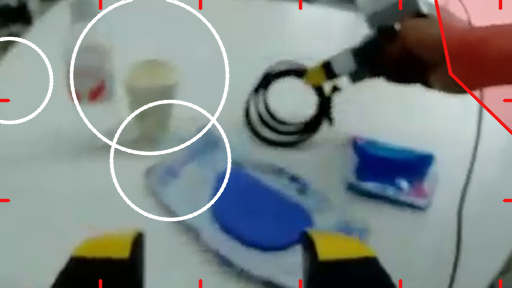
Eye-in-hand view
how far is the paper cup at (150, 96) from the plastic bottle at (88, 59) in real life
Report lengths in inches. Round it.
3 inches or so.
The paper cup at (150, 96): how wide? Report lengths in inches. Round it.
2 inches or so.
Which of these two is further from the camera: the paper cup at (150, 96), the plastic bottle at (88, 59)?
I'd go with the paper cup.
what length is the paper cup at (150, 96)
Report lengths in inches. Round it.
Looks like 4 inches.
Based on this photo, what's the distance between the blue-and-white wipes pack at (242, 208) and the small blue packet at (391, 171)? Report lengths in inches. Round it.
Looks like 8 inches.
